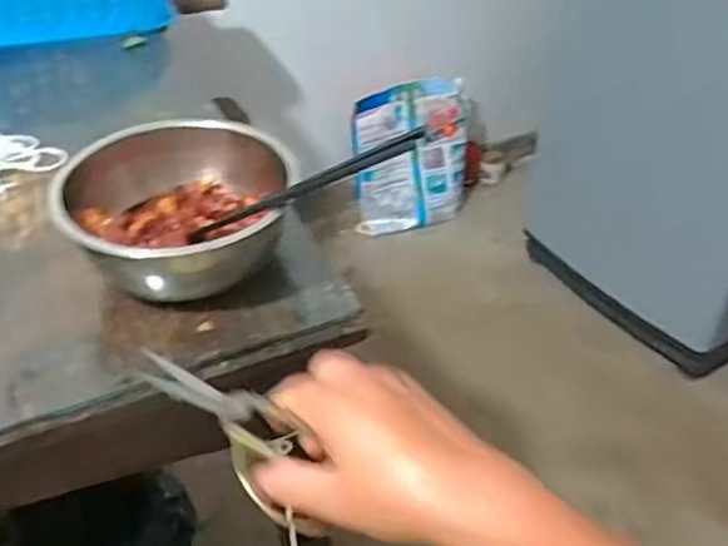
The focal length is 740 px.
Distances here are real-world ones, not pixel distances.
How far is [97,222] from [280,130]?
1.340 m

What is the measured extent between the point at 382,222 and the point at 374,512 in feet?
5.383

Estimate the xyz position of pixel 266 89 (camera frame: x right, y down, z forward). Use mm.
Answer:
(-242, -454, 1830)

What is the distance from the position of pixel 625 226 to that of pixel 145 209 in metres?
1.708

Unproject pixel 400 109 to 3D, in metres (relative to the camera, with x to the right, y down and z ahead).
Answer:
(0.090, -0.406, 1.838)

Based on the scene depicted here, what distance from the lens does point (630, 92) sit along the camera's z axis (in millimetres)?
1915

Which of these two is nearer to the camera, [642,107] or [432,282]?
[642,107]

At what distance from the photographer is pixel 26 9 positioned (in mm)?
942

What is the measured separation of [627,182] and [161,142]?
1.661m

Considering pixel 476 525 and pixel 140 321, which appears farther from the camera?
pixel 140 321

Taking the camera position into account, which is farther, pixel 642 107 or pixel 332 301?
pixel 642 107

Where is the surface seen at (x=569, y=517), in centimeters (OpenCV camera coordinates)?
(9.6, 11.4, 34.4)

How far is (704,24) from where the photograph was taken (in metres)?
1.632

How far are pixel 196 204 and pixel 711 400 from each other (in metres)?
1.300

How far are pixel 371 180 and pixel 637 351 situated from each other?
2.543 ft

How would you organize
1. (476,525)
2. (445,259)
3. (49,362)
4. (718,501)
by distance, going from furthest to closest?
(445,259)
(718,501)
(49,362)
(476,525)

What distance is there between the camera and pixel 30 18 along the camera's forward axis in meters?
0.946

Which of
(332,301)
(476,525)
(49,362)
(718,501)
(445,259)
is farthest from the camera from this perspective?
(445,259)

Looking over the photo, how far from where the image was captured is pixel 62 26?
0.961 m

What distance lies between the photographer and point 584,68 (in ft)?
6.599

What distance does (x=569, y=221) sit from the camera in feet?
7.283

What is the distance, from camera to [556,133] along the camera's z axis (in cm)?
216.9

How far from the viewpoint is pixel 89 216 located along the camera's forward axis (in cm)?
60.2
